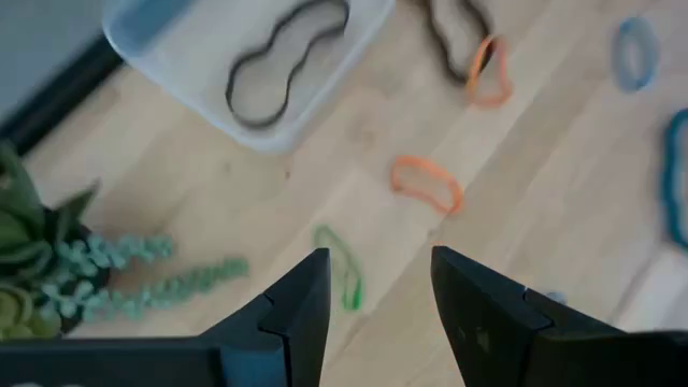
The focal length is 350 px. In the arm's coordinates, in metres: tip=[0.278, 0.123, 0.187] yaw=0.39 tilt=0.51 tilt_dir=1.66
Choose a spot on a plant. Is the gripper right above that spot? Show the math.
Plant: pixel (43, 269)
Spot straight below the gripper: (321, 248)
Error right in the picture ≈ -0.172 m
Error up in the picture ≈ -0.011 m
Picture right, in the arm's axes = (cos(yaw), sin(yaw)) = (cos(0.39), sin(0.39)) = (0.925, 0.380)
Picture up, in the arm's axes = (-sin(yaw), cos(yaw)) = (-0.380, 0.925)
Move = error right × picture right + error up × picture up = -0.172 × (0.925, 0.380) + (-0.011) × (-0.380, 0.925) = (-0.155, -0.076) m
Target = tip + move = (0.278, 0.123) + (-0.155, -0.076) = (0.123, 0.047) m
Distance to move = √((-0.155)² + (-0.076)²) = 0.173 m
Lined up (within 0.02 m)? 0.173 ≥ 0.02, so no
